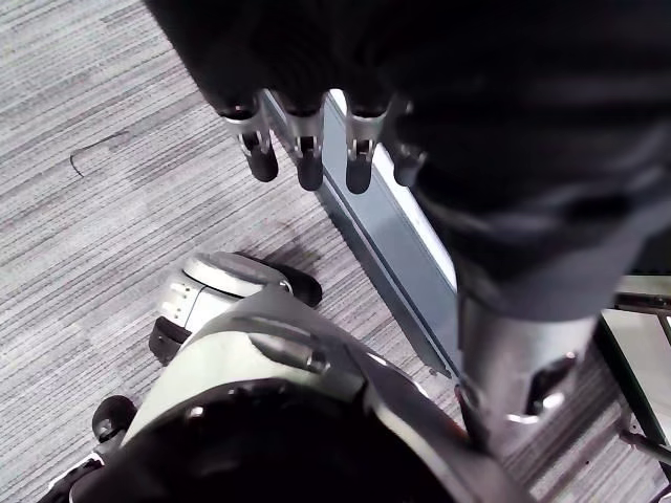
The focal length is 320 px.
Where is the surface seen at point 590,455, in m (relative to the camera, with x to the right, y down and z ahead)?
(0.573, 0.455, 0.738)

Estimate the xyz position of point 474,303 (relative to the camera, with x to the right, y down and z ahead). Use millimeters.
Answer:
(30, 10, 73)

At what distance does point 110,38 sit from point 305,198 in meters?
0.430

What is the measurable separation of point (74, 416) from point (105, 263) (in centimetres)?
25.2

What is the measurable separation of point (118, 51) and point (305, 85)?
680mm

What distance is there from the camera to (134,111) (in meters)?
0.553

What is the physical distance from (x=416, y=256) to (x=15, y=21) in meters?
0.776

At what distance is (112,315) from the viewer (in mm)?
531

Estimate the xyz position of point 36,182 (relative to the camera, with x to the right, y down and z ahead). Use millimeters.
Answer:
(-503, -126, 515)

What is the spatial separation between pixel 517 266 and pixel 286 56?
7.0 centimetres

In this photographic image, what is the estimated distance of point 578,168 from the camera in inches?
1.97

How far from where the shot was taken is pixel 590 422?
74.4 centimetres

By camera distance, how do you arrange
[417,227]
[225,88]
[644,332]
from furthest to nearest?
[644,332] > [417,227] > [225,88]

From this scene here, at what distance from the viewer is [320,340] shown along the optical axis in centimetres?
12.7

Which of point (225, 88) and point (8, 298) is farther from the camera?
point (8, 298)

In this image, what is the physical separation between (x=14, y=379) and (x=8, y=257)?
7.66 inches

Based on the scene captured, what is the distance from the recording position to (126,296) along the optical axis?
1.760ft

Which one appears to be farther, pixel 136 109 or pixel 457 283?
pixel 136 109

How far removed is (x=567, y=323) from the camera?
0.218ft

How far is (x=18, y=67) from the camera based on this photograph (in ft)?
1.686

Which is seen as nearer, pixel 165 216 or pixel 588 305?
pixel 588 305

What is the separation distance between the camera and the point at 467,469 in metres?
0.086

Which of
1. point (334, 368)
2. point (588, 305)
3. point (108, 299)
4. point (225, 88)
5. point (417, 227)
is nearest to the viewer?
point (588, 305)
